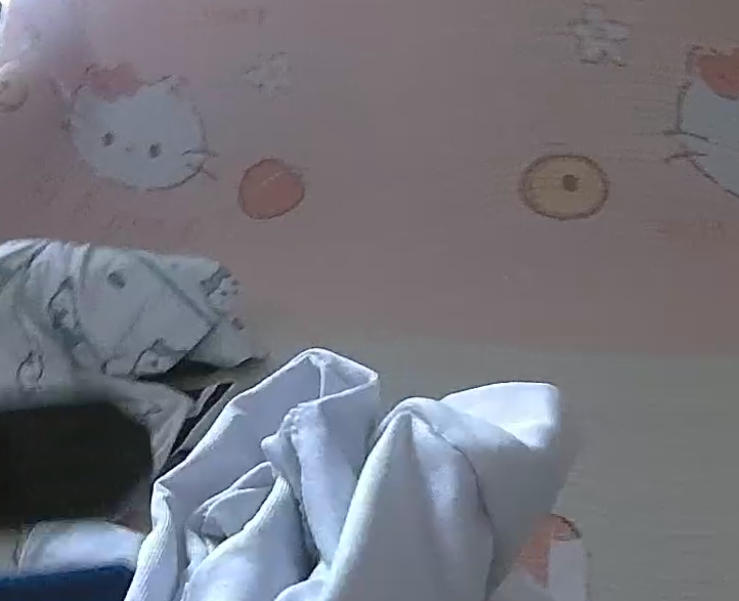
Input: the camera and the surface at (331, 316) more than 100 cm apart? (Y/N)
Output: N
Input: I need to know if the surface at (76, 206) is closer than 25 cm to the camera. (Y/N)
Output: N
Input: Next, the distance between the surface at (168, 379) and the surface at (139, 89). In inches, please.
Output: Somewhere around 15 in.
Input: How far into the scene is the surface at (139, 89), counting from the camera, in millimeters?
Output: Approximately 584 mm.
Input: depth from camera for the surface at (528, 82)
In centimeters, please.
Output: Somewhere near 50 cm.
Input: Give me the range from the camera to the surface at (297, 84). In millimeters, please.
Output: It's roughly 565 mm from the lens.
